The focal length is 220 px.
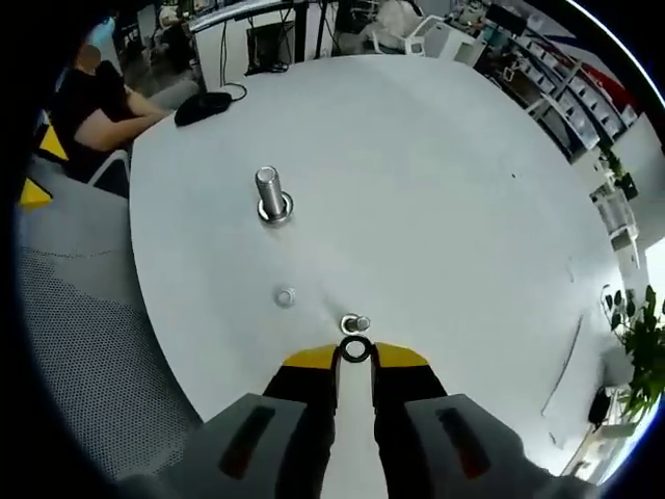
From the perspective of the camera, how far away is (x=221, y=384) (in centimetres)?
15.5

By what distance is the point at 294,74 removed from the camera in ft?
1.118

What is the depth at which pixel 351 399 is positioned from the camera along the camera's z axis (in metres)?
0.168

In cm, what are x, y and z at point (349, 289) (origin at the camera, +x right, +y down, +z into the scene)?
(0.5, 3.9, 20.6)

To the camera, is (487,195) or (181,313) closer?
(181,313)

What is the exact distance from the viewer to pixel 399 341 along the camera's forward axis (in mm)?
193

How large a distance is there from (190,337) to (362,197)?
0.241 meters

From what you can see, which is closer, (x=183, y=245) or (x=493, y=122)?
(x=183, y=245)

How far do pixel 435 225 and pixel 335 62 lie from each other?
0.452 meters

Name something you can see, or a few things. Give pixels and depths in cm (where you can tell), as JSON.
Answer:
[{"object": "dark washer", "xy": [355, 350]}, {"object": "loose washer", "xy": [285, 297], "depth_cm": 19.5}, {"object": "larger stud", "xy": [269, 194], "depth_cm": 17.5}, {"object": "person", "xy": [88, 99]}, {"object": "black mouse", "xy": [203, 107], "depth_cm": 25.4}, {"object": "small threaded stud", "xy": [355, 323], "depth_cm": 18.7}]

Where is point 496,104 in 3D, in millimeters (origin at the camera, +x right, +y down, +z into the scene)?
(477, -450, 448)

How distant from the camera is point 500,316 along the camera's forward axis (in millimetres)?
213

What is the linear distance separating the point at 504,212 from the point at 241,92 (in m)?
0.509

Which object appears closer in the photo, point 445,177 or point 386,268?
point 386,268

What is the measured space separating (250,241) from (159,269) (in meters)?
0.122

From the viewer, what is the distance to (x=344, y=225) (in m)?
0.228

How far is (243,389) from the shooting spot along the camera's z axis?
0.158 m

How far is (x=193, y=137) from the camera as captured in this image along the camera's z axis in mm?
254
